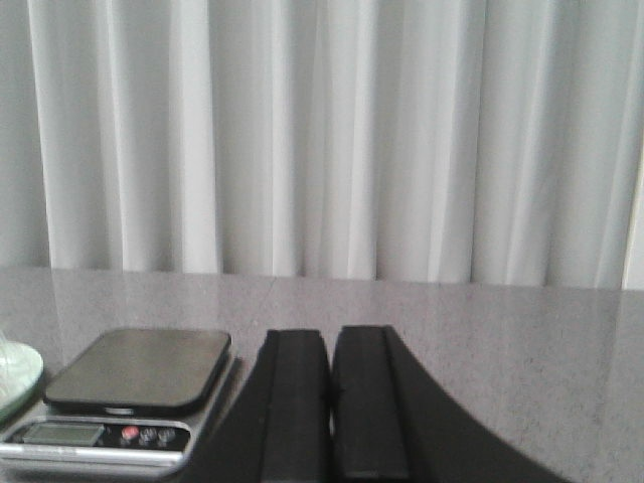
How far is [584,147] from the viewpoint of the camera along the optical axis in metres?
0.778

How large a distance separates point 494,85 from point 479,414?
516mm

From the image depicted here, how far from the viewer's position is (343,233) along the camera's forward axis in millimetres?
841

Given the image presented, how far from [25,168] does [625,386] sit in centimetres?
92.9

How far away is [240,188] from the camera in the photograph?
33.40 inches

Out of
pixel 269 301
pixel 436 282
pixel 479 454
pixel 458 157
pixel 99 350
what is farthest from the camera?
pixel 436 282

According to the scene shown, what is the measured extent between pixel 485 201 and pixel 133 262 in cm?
60.9

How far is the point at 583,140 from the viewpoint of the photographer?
0.777 meters

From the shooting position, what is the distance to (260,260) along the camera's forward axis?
870mm

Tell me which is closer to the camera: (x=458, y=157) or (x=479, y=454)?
(x=479, y=454)

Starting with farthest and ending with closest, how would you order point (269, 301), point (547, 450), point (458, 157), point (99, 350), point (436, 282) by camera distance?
point (436, 282) → point (458, 157) → point (269, 301) → point (99, 350) → point (547, 450)

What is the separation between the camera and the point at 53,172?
0.842m

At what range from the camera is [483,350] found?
58.5cm

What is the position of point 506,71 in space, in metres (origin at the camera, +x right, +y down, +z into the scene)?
(0.287, -0.241, 0.763)

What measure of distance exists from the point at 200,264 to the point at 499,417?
0.564 metres

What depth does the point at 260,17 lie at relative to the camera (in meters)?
0.777

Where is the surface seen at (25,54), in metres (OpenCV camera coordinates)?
(-0.476, -0.284, 0.812)

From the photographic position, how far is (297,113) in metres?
0.797

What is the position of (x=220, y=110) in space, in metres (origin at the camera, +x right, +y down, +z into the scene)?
(-0.161, -0.196, 0.814)

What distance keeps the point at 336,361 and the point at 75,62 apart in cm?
86.6

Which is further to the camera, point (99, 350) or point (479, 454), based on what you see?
point (99, 350)

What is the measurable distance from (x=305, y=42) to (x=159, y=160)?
31.2cm

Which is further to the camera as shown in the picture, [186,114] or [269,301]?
[186,114]
